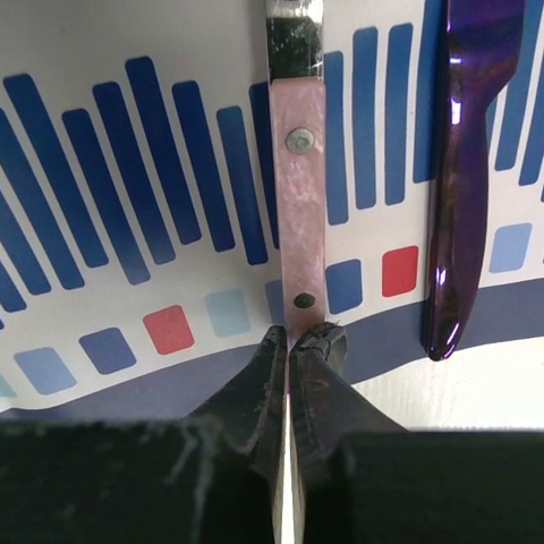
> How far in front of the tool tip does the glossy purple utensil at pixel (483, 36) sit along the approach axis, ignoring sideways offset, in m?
0.031
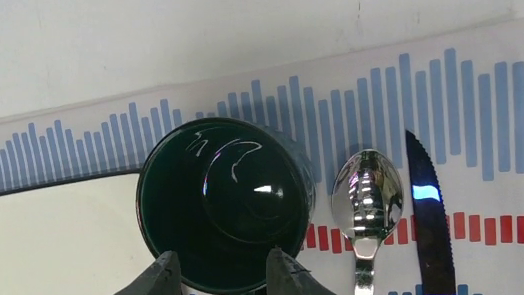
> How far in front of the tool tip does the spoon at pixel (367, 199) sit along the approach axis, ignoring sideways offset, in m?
0.080
